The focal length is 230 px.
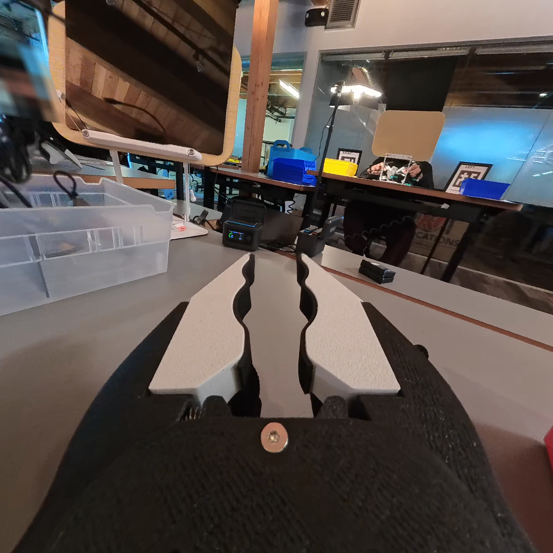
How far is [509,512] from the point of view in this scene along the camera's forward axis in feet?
0.142

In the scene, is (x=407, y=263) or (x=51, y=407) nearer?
(x=51, y=407)

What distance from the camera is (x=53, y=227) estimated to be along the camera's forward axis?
21.7cm

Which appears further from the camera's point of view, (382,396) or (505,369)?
(505,369)

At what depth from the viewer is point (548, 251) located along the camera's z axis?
276.7 cm

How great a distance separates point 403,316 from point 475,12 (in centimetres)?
404.8

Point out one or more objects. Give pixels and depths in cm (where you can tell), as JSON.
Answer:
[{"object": "clear bin", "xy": [83, 239]}, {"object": "grey table", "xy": [90, 344], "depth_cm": 20.7}]

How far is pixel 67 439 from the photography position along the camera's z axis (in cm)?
14.0

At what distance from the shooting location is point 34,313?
229 mm

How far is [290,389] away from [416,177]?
2.222 m

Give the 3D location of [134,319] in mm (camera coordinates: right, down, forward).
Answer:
(-149, 46, 244)

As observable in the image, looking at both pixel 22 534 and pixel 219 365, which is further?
pixel 22 534

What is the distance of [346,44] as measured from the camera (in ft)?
10.135

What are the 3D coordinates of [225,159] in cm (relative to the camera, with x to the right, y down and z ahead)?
(-10.5, -24.1, 48.1)

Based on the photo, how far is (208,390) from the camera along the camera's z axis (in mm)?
64

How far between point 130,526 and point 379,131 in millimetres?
1750

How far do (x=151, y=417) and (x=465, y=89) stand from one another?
416.0 cm

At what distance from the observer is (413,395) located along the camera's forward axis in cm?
6.2
